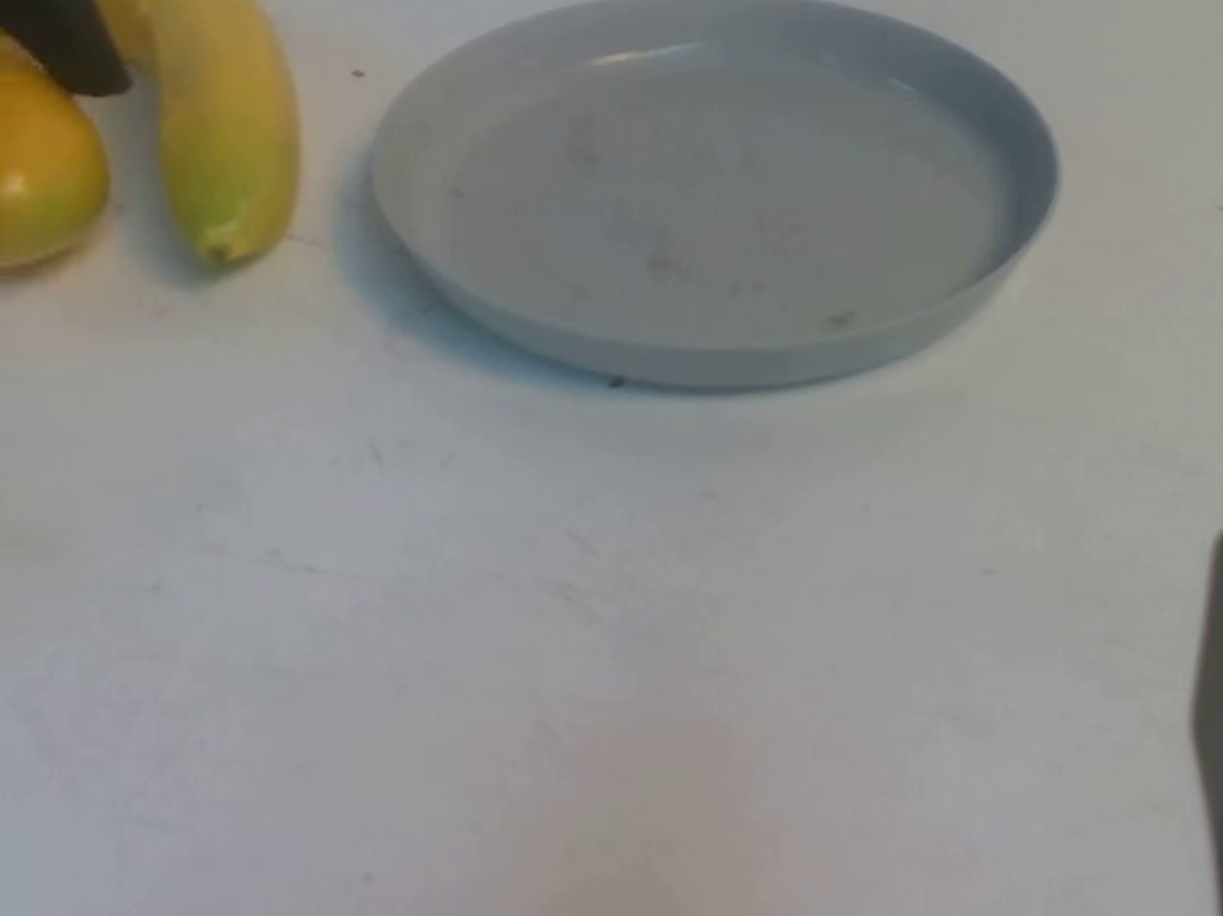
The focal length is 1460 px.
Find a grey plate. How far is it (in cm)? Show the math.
Pixel: (673, 189)
Opposite edges: (375, 190), (1052, 190)
Size in the image = 1052 - 375 = 677 px
True size: about 18.8 cm
Depth = focal length * true size / size in the image = 1460 * 18.8 / 677 = 40.5 cm
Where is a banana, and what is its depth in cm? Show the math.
Pixel: (189, 27)
Opposite edges: (160, 99), (280, 55)
Size in the image = sqrt((280 - 160)^2 + (99 - 55)^2) = 128 px
True size: about 3.7 cm
Depth = focal length * true size / size in the image = 1460 * 3.7 / 128 = 42.2 cm
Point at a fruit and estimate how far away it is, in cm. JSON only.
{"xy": [51, 148], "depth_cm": 36.3}
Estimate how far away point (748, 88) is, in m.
0.473
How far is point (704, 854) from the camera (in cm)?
26.4
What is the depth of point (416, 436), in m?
0.348
